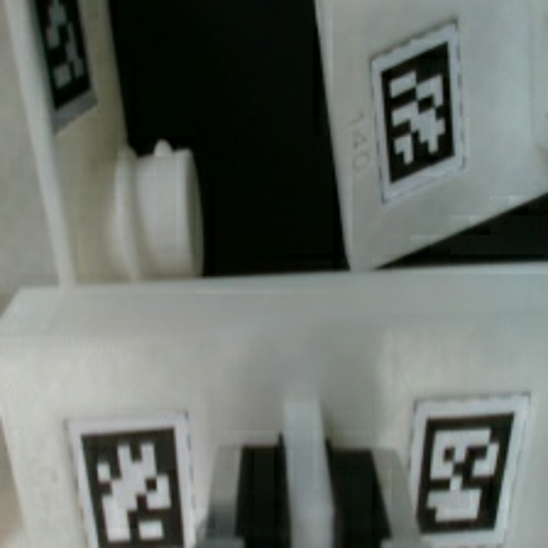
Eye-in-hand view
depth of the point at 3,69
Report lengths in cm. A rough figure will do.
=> 12cm
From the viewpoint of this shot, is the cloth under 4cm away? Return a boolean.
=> I can't spot any cloth.
